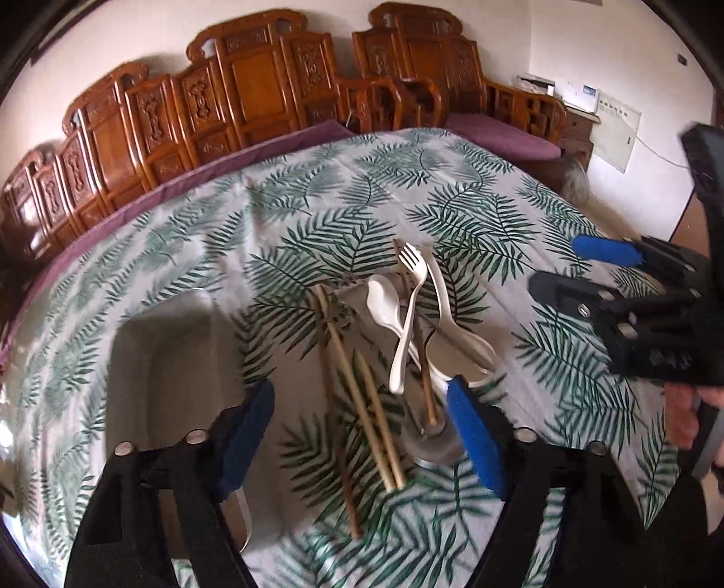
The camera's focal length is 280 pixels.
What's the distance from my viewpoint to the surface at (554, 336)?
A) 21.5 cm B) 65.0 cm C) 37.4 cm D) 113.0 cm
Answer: A
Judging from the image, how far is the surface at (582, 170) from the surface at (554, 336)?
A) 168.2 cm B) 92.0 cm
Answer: A
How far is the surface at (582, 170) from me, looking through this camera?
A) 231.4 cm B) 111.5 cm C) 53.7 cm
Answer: B
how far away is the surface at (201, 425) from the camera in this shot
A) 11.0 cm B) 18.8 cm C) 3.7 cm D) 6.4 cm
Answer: B
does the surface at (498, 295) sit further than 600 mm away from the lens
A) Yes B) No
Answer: B
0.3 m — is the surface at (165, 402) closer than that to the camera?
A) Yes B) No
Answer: A
